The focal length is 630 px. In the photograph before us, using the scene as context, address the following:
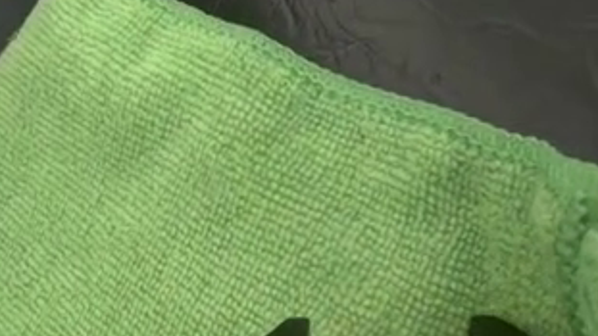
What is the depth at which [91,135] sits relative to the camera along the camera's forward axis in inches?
6.56

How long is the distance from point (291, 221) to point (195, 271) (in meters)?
0.026

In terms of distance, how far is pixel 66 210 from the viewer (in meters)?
0.164

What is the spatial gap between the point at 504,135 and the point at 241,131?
59 mm

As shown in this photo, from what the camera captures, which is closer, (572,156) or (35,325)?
(572,156)

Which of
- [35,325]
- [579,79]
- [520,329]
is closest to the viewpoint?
[520,329]

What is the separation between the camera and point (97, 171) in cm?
16.3

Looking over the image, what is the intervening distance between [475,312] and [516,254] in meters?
0.013

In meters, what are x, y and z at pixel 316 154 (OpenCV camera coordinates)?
(0.004, -0.003, 0.136)

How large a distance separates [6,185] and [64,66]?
0.120 feet

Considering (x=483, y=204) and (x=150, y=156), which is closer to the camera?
(x=483, y=204)

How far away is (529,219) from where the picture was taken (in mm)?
112

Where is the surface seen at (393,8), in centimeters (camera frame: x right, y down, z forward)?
(2.3, -3.9, 15.6)

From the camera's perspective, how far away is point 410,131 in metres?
0.130

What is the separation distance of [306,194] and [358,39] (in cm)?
4.6

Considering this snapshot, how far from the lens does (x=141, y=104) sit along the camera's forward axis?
16.1cm

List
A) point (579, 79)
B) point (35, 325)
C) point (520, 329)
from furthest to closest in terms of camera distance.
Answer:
point (35, 325) > point (579, 79) > point (520, 329)

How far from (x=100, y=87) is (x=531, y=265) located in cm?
11.7

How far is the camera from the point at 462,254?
0.387 ft

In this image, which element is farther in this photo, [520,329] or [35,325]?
[35,325]

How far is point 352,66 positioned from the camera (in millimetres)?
155

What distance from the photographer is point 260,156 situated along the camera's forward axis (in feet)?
0.466

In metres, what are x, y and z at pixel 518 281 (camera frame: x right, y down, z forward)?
(0.040, 0.021, 0.110)
